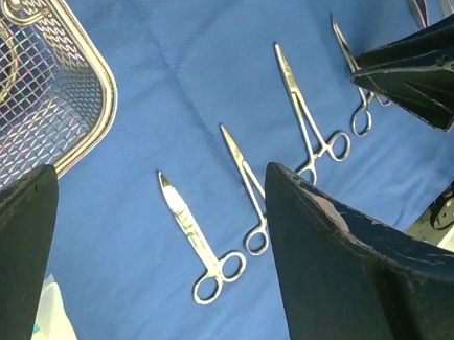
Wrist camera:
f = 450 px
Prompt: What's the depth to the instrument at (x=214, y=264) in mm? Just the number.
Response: 357

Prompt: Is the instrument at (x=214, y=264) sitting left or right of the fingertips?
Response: right

